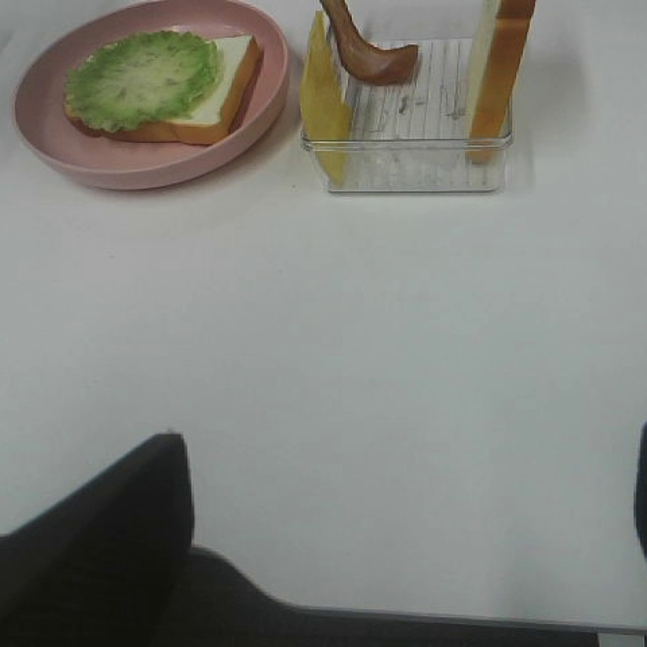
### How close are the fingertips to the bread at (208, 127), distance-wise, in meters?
0.402

